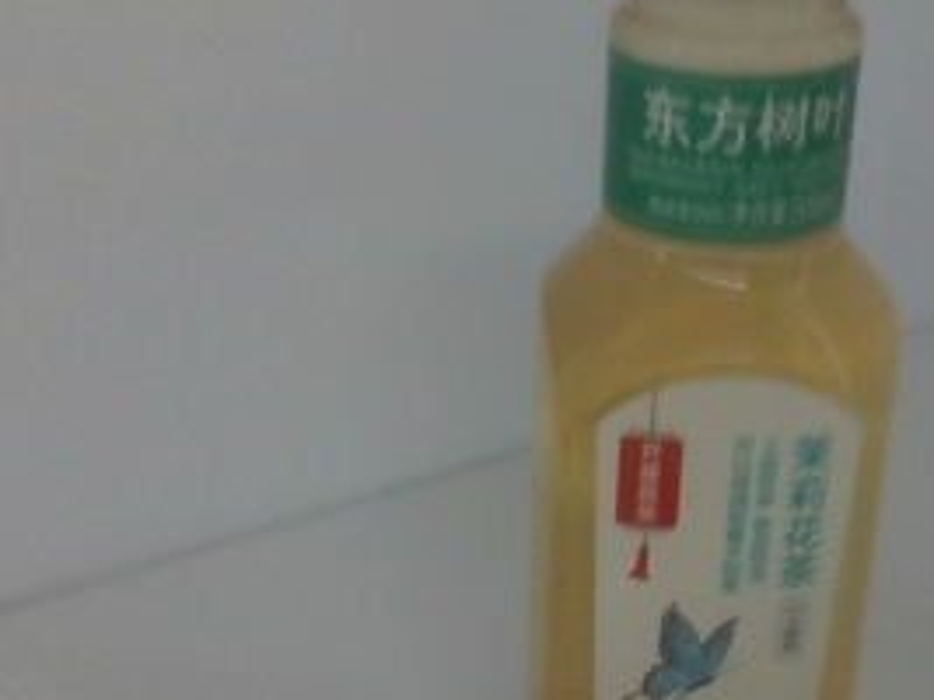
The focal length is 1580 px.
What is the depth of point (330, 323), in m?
0.43
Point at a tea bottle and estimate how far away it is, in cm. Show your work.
Position in the image: (708, 442)
Opposite edges: (545, 390), (892, 396)
Span in the image = sqrt((892 - 545)^2 + (396 - 390)^2) = 347 px
Actual span ≈ 5.7 cm
Distance from the camera = focal length * actual span / span in the image = 1580 * 5.7 / 347 = 26.0 cm
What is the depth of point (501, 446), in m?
0.49
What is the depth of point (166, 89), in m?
0.37
